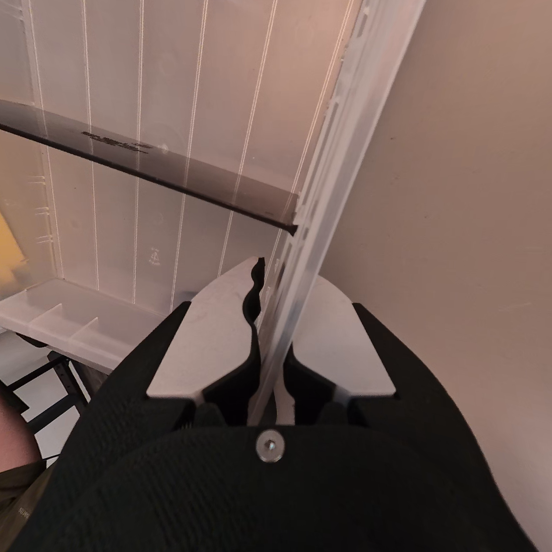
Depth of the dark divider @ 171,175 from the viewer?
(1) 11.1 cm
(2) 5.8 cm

(1)

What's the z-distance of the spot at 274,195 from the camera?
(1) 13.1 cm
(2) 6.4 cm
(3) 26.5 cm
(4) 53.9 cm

(1)

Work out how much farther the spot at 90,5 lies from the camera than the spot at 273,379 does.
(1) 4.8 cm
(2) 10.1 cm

(1)

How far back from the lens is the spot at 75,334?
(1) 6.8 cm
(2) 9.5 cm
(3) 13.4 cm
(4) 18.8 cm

(4)

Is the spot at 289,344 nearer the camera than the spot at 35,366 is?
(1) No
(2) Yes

(2)

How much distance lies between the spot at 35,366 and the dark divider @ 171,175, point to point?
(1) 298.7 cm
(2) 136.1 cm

(1)

